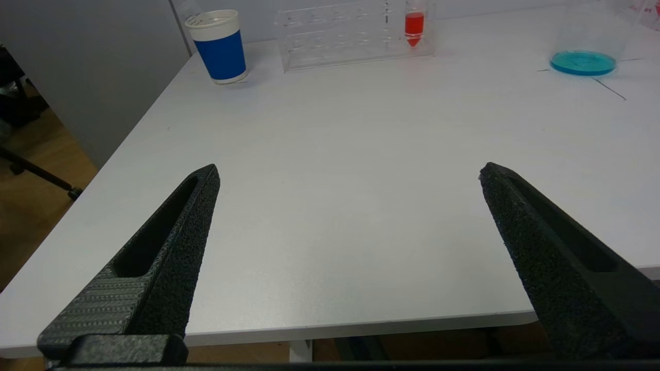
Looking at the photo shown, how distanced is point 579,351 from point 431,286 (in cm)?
16.1

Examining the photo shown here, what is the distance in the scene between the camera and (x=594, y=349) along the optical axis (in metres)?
0.068

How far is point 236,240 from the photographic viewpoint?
28.1 centimetres

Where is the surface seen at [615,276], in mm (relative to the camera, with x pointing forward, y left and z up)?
(72, -63, -20)

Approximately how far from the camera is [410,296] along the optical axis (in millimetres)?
225

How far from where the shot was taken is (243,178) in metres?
0.343

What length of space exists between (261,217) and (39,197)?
6.743 ft

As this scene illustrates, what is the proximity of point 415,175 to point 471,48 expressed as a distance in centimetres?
32.3

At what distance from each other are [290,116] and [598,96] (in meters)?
0.363

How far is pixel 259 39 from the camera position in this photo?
2.268 feet

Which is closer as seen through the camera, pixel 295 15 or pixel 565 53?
pixel 565 53

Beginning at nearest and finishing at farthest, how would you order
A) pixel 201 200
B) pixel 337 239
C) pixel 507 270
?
1. pixel 201 200
2. pixel 507 270
3. pixel 337 239

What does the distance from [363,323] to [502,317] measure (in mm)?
88

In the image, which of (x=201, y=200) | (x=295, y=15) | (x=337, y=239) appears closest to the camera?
(x=201, y=200)

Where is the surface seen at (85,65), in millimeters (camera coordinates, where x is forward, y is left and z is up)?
(785, 576, 280)

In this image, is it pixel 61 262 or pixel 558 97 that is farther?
pixel 558 97

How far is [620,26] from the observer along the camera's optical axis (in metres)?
0.392

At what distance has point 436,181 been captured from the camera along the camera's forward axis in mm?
305

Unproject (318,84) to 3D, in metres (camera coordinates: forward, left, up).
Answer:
(0.491, 0.012, 0.145)

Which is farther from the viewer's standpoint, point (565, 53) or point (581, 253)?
point (565, 53)

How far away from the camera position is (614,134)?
0.325 m

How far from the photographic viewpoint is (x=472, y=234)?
0.840 feet
